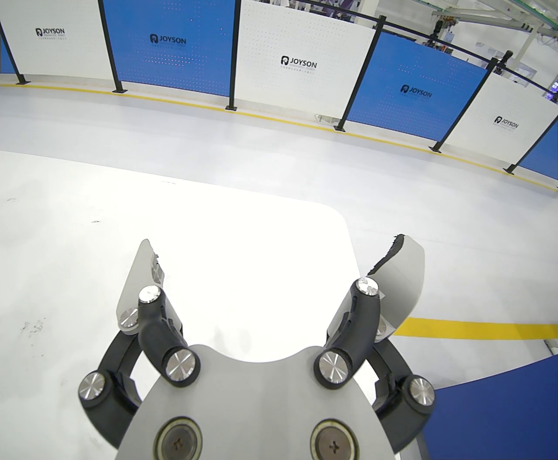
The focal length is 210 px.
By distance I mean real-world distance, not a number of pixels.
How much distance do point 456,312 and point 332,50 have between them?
266.5 cm

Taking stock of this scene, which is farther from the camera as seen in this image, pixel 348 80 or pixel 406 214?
pixel 348 80

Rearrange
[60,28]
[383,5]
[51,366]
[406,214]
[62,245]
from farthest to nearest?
[383,5] → [60,28] → [406,214] → [62,245] → [51,366]

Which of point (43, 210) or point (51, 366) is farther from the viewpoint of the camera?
point (43, 210)

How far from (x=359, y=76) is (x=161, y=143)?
2324 millimetres

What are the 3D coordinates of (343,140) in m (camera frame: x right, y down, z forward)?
(0.947, -1.051, 2.594)

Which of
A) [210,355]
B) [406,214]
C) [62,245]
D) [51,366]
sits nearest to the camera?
[210,355]

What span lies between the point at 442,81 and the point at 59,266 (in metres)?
3.684

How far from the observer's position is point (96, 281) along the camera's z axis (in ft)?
0.870

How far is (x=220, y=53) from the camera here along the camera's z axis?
86.78 inches

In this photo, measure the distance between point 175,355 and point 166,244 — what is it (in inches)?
11.42

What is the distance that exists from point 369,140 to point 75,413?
3.289 m

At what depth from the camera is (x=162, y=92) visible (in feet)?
8.192

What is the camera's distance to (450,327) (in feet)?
3.891

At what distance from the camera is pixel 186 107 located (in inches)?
96.72

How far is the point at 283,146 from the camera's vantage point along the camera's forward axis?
7.116 ft

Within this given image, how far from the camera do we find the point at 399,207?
5.924ft

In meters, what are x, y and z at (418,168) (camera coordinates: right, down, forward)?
(1.830, -0.668, 2.439)

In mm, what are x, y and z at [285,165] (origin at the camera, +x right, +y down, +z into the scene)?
(154, -538, 1929)

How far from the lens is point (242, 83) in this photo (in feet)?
7.964

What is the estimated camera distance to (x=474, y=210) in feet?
6.645

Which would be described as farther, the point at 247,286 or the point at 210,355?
the point at 247,286

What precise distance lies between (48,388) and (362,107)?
3.291 m
